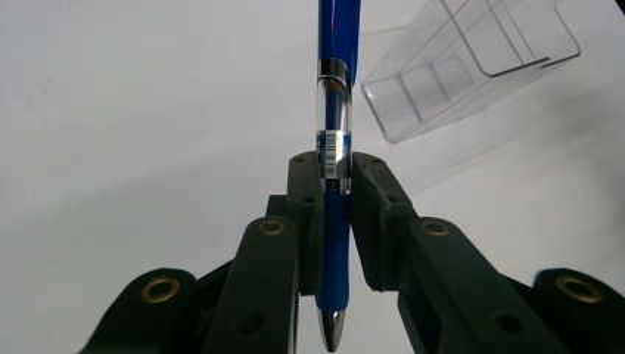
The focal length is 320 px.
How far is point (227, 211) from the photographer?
211 millimetres

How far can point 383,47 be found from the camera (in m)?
0.291

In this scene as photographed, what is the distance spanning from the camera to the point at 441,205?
0.264 m

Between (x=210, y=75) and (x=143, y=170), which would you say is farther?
(x=210, y=75)

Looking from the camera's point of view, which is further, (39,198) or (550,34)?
(550,34)

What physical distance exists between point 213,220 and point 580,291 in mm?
186

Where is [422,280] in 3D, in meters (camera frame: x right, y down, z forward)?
(0.022, 0.021, 0.065)

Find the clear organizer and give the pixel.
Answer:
(456, 67)

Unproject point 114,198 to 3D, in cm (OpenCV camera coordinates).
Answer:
(-12.0, 1.3, 19.3)

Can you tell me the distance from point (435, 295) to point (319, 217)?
0.104 ft

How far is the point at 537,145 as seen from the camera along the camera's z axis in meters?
0.322

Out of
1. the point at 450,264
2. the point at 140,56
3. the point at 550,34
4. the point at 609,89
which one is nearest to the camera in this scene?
the point at 450,264

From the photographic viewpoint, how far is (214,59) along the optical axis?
23.7 cm

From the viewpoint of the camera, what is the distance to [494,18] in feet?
0.846

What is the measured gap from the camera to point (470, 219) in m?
0.270

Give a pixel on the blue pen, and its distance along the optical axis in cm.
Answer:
(333,168), 9.4 cm

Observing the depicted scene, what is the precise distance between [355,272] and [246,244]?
0.569 feet

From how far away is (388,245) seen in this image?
7.9cm

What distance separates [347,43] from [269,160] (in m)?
0.148
